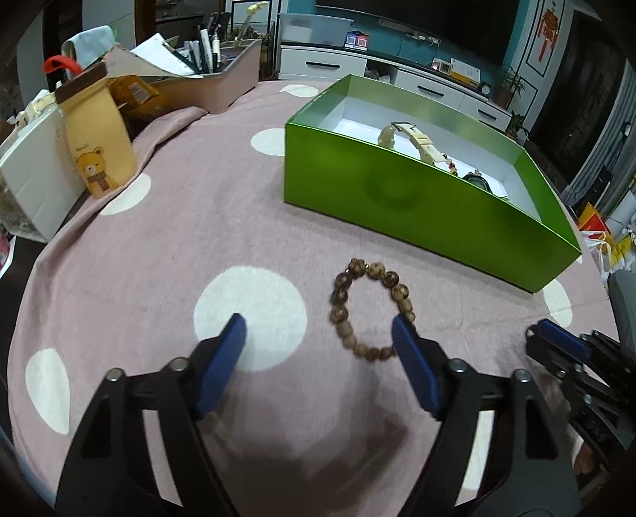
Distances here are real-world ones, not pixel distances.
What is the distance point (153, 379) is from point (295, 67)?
1.851m

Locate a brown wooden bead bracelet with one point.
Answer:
[368, 308]

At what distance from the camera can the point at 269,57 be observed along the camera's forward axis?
1.323 metres

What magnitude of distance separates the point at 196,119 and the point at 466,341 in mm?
407

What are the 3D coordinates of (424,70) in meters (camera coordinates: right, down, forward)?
(0.790, -1.341, 1.307)

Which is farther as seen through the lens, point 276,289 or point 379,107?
point 379,107

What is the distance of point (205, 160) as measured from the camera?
228mm

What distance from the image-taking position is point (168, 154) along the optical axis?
0.230 m

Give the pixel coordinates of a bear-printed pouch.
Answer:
(97, 135)

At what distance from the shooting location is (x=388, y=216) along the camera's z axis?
7.00 inches

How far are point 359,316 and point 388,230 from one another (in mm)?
76

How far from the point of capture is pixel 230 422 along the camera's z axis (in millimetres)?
104

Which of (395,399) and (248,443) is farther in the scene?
(395,399)

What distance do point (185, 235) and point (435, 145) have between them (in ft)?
1.084

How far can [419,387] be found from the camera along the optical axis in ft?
0.245

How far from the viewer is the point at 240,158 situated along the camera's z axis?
0.769ft

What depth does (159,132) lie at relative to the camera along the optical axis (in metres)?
0.232

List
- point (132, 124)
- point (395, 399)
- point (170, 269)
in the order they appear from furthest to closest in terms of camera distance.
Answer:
point (132, 124)
point (170, 269)
point (395, 399)

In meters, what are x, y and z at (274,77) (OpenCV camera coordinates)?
(-0.316, -1.283, 1.443)
